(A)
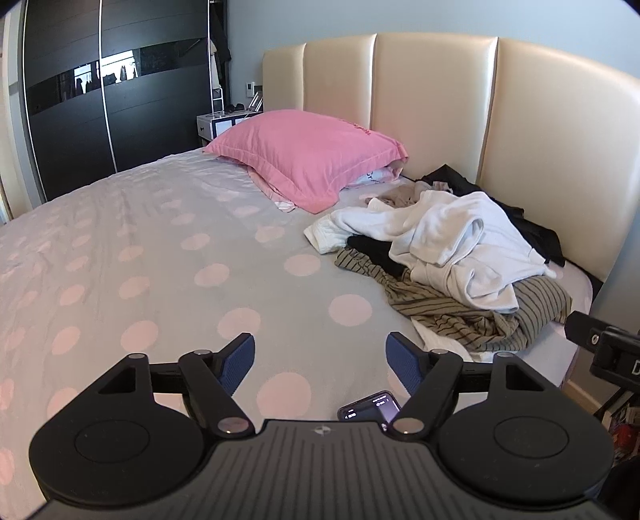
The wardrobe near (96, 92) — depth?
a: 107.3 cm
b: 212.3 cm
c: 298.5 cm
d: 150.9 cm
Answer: d: 150.9 cm
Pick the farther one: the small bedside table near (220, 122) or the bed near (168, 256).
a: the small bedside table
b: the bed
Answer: a: the small bedside table
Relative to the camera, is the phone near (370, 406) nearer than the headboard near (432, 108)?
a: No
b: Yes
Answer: b: Yes
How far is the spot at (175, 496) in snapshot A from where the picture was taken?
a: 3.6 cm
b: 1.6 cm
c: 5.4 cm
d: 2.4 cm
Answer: a: 3.6 cm
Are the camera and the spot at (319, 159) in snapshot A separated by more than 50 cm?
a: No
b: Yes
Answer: b: Yes
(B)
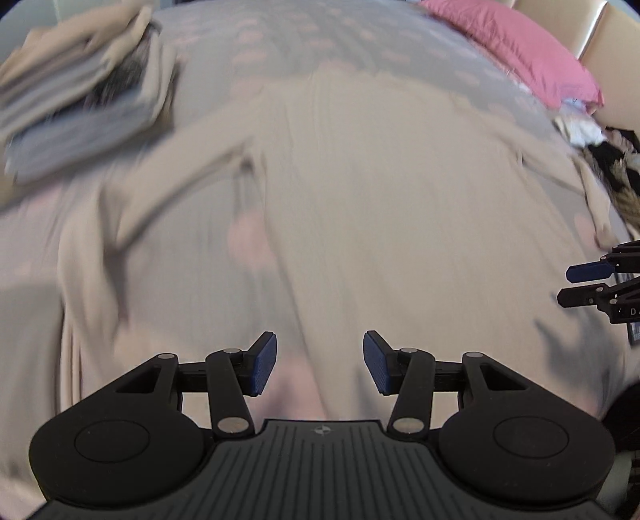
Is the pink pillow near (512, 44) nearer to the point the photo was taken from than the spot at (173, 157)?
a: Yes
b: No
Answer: b: No
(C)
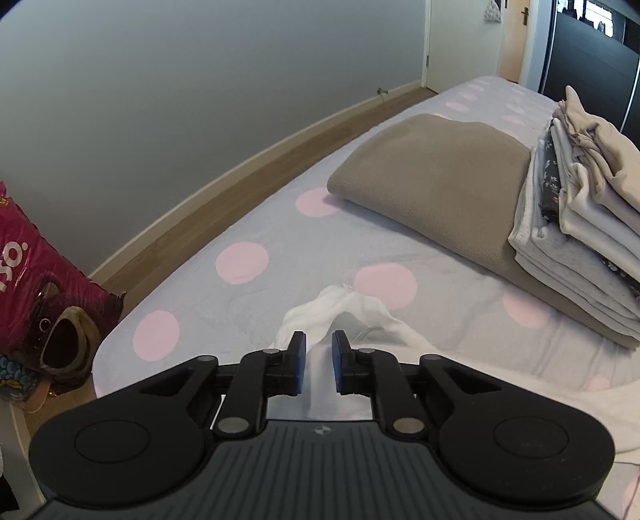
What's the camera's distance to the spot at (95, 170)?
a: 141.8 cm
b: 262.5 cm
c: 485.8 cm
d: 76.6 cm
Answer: d: 76.6 cm
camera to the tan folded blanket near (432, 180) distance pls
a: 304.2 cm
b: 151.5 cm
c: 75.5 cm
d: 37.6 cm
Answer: d: 37.6 cm
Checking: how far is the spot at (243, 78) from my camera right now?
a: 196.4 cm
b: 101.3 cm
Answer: b: 101.3 cm
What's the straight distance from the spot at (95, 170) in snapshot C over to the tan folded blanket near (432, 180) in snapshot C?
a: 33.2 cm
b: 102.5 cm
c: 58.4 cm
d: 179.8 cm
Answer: b: 102.5 cm
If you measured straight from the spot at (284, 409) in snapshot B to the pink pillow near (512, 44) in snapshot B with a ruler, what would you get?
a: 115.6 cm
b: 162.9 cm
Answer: a: 115.6 cm
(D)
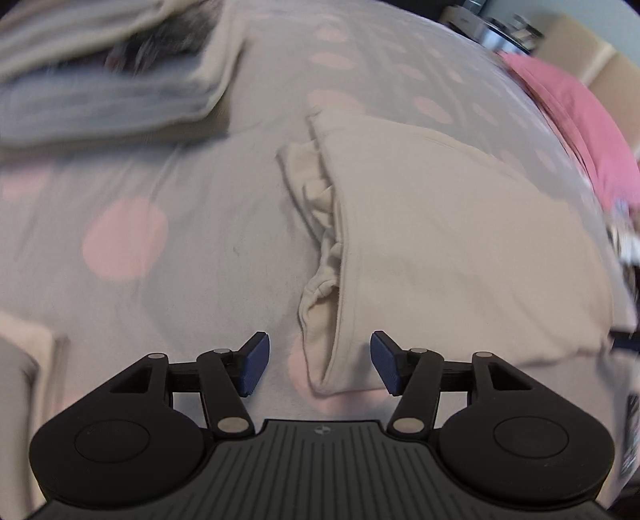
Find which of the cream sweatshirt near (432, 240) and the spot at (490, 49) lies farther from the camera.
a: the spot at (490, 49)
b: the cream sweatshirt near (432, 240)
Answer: a: the spot at (490, 49)
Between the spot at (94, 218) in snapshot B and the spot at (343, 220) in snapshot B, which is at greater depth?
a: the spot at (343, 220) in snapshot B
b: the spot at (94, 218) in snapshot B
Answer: a: the spot at (343, 220) in snapshot B
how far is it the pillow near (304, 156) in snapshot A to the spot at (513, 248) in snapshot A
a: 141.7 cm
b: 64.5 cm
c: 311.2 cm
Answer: b: 64.5 cm
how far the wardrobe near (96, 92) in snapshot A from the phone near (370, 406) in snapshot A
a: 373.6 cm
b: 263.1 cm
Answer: b: 263.1 cm
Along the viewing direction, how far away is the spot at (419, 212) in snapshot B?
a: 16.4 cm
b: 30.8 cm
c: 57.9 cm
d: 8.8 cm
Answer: b: 30.8 cm
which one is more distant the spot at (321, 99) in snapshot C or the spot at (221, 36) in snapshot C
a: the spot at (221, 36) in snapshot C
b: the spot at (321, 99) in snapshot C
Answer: b: the spot at (321, 99) in snapshot C
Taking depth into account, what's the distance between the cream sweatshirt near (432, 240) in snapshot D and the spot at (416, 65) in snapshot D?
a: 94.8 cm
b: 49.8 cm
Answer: b: 49.8 cm
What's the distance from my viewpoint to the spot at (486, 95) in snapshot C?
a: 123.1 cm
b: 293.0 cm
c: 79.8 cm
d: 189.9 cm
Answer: c: 79.8 cm
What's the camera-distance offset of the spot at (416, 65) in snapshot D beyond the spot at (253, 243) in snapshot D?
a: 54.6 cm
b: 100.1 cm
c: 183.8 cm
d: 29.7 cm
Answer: d: 29.7 cm
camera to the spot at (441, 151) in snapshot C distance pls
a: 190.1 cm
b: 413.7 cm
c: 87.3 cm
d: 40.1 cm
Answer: d: 40.1 cm
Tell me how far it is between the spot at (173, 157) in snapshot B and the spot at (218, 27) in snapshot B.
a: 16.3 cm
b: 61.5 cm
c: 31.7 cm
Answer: b: 61.5 cm
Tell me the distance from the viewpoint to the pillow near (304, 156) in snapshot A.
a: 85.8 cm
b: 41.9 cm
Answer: a: 85.8 cm
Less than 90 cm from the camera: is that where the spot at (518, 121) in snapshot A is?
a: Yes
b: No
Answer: a: Yes
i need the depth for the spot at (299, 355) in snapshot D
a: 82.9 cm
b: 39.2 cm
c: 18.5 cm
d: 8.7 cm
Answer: c: 18.5 cm
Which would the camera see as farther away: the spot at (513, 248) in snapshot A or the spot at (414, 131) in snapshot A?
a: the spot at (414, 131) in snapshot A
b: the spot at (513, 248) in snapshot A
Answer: a: the spot at (414, 131) in snapshot A
